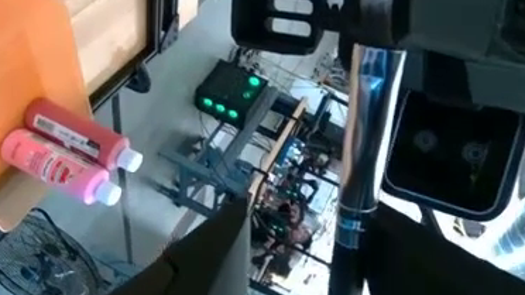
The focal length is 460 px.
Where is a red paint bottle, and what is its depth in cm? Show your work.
Location: (105, 146)
Endpoints: (27, 108), (140, 165)
Span in pixels = sqrt((140 - 27)^2 + (165 - 108)^2) = 127 px
Real span: about 17.0 cm
Depth = focal length * real span / span in pixels = 460 * 17.0 / 127 = 61.6 cm
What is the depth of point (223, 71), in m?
4.115
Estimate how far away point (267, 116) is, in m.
4.207
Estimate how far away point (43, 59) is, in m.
0.578
